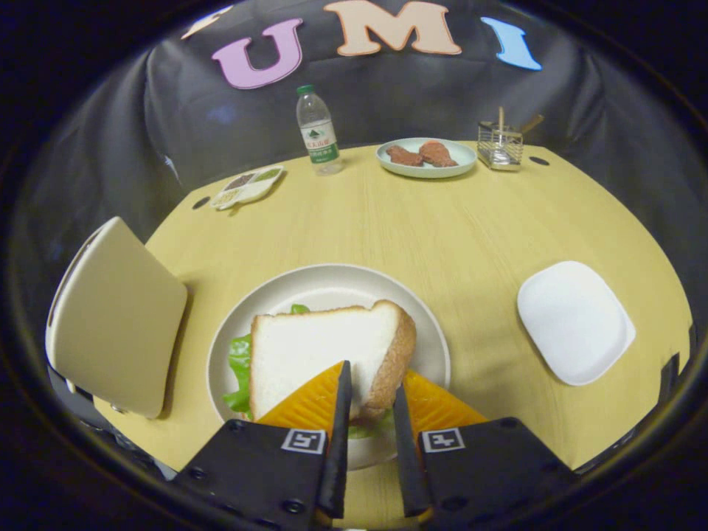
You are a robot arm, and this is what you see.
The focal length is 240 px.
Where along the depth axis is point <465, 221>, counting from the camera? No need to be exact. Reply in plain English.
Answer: Maybe 308 mm.
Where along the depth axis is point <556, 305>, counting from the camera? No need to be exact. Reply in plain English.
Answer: Maybe 180 mm.
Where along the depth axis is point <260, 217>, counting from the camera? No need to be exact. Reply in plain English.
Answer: Maybe 408 mm.
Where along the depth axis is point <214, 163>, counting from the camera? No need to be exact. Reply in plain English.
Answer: Maybe 684 mm.
